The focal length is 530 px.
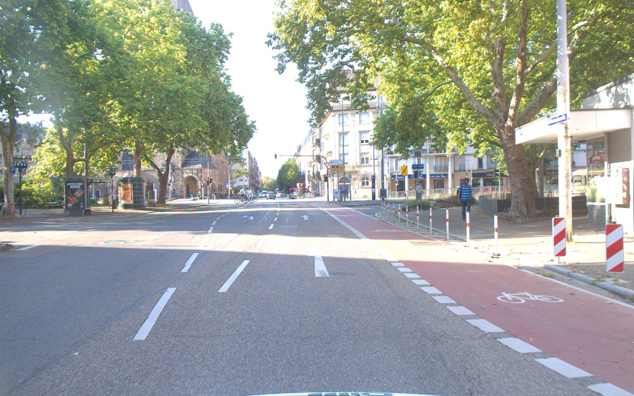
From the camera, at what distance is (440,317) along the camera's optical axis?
6.38 m

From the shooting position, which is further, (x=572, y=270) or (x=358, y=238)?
(x=358, y=238)

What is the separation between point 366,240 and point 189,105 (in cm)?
3091

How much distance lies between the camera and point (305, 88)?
27868mm

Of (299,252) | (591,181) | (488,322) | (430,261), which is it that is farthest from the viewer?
(591,181)

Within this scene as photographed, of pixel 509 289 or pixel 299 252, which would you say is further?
pixel 299 252

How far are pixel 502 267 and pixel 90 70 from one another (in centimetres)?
3773

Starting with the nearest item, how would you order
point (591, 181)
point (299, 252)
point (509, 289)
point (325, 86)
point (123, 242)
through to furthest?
point (509, 289), point (299, 252), point (123, 242), point (591, 181), point (325, 86)

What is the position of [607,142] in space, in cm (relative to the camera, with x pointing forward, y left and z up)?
(1685, -902, 158)

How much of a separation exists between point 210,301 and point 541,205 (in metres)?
21.3

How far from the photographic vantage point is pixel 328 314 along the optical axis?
259 inches

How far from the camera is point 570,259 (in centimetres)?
1085

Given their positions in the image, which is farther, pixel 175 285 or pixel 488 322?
pixel 175 285

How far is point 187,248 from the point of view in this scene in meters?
13.6

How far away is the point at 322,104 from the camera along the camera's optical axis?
27.7 metres

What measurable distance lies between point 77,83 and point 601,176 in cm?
2980

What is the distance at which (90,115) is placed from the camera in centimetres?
3296

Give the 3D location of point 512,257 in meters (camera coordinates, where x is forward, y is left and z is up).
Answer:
(11.95, -4.26, -1.35)

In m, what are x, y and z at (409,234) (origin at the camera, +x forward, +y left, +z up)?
(18.16, -2.99, -1.28)

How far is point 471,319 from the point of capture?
626 centimetres

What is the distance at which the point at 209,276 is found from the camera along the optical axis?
931cm

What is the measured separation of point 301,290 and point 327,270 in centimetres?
200

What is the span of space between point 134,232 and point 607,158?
52.2ft
